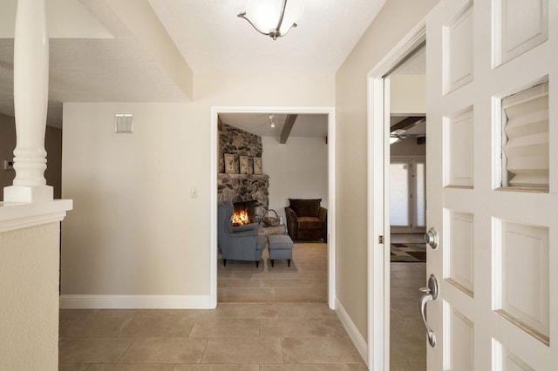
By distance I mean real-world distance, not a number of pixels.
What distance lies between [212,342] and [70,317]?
1.53 metres

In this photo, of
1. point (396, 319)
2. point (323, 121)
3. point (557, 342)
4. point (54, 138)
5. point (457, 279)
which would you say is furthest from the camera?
point (323, 121)

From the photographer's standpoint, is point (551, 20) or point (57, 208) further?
point (57, 208)

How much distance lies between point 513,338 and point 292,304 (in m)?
2.52

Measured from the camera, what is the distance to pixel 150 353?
2127mm

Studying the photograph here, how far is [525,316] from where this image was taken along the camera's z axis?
0.65 meters

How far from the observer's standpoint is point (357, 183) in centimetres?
223

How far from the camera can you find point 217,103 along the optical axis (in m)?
2.85

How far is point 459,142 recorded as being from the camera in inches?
35.3

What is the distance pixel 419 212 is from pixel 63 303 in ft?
25.1

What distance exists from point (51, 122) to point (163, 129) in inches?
93.5

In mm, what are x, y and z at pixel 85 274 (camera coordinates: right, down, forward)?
(-1999, 925, 2830)

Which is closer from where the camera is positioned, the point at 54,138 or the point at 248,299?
the point at 248,299

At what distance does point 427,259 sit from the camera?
42.9 inches

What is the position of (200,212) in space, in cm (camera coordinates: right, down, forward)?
(-82, 29, 284)

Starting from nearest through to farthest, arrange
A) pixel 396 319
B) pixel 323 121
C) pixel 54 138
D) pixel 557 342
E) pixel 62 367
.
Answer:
pixel 557 342 → pixel 62 367 → pixel 396 319 → pixel 54 138 → pixel 323 121

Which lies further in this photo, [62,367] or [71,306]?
[71,306]

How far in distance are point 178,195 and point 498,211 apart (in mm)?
2678

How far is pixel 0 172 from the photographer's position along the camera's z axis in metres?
3.58

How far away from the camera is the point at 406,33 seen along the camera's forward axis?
1.48 m

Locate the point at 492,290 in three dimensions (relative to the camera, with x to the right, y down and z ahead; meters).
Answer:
(0.57, 0.28, 0.73)

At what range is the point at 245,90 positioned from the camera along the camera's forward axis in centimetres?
286

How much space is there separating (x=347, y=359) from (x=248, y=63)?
264 cm
